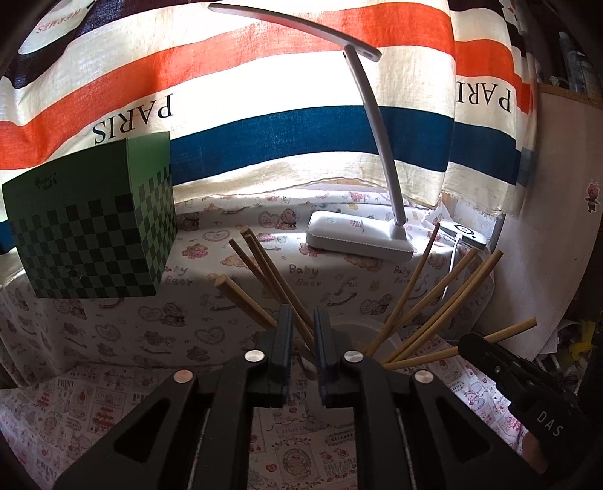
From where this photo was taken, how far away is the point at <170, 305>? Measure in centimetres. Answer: 20.4 centimetres
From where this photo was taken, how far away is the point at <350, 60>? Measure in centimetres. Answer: 17.8 centimetres
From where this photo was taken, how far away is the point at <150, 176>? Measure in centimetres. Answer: 16.3 centimetres
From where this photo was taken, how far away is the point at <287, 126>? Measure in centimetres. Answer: 26.3 centimetres
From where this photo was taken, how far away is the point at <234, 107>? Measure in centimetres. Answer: 23.8 centimetres
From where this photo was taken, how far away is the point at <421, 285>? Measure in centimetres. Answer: 30.4 centimetres
